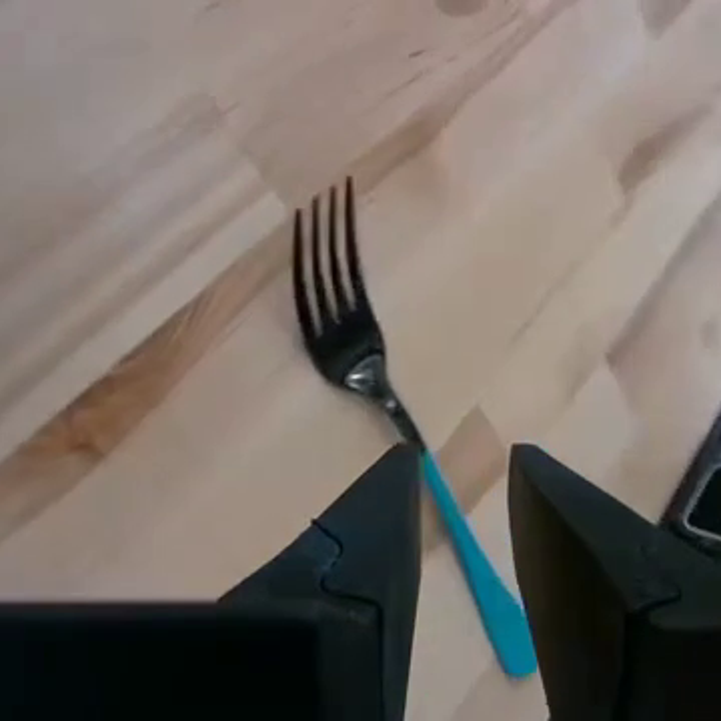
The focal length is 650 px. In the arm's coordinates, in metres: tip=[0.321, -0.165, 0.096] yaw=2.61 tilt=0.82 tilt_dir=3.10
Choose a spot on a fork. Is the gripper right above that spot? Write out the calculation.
Fork: pixel (367, 381)
Where the gripper would land: (221, 436)
Error right in the picture ≈ 0.045 m
Error up in the picture ≈ 0.015 m
Picture right, in the arm's axes = (cos(yaw), sin(yaw)) = (cos(2.61), sin(2.61)) = (-0.862, 0.507)
Picture up, in the arm's axes = (-sin(yaw), cos(yaw)) = (-0.507, -0.862)
Move = error right × picture right + error up × picture up = 0.045 × (-0.862, 0.507) + 0.015 × (-0.507, -0.862) = (-0.046, 0.010) m
New position = tip + move = (0.321, -0.165) + (-0.046, 0.010) = (0.275, -0.155) m
Distance to move = √((-0.046)² + 0.010²) = 0.047 m
Lined up (within 0.02 m)? 0.047 ≥ 0.02, so no
